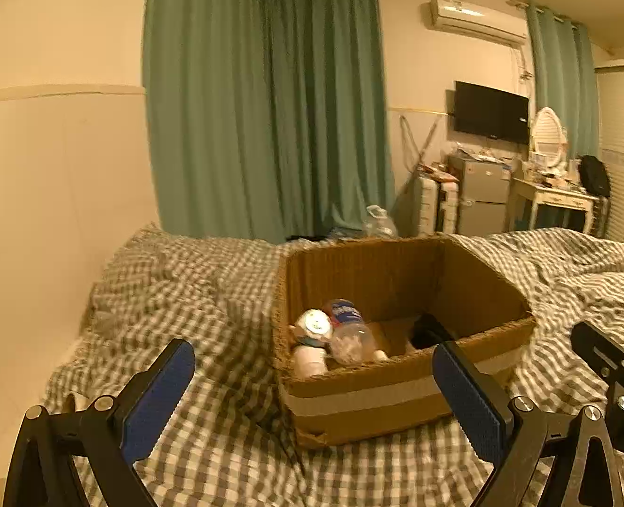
Q1. depth of the blue label at (345, 312)
Roughly is fine. Don't use digits.
A1. Forty-one centimetres.

Q2. Not the pixel distance, the real one: how far is the spot at pixel (249, 134) from the spot at pixel (348, 416)? Roughly is fine. Don't use digits.
A2. One hundred eighty centimetres.

Q3. Which lies at the greater depth: the open cardboard box at (371, 397) or the spot at pixel (353, 205)?
A3. The spot at pixel (353, 205).

Q4. Which one is more in the foreground, the spot at pixel (249, 134) or the spot at pixel (310, 72)?
A4. The spot at pixel (249, 134).

Q5. Which object has the greater depth, the spot at pixel (356, 468) or the spot at pixel (269, 226)?
A5. The spot at pixel (269, 226).

Q6. From the camera, how far is the spot at pixel (93, 280)? Roughly is fine. Don't use digits.
A6. Fifty-seven centimetres.

Q7. How far does the spot at pixel (348, 416) lie from the point of view of this shot? Roughly is fine. Don't use digits.
A7. Twenty-three centimetres.

